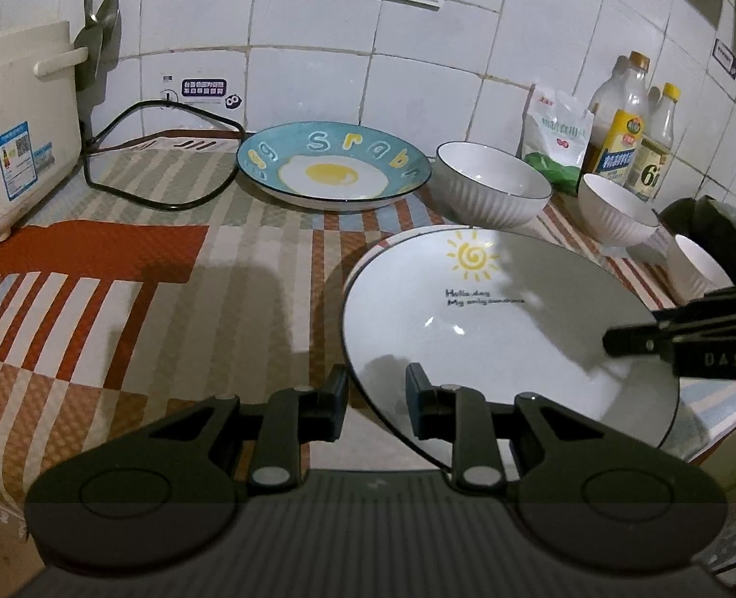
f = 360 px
The distance from the camera to point x=232, y=140 is forty centimetres.
The straight-line distance between point x=492, y=233 and point x=200, y=91 is forty centimetres.
From the lens, point x=558, y=24 is about thirty-three centimetres away.
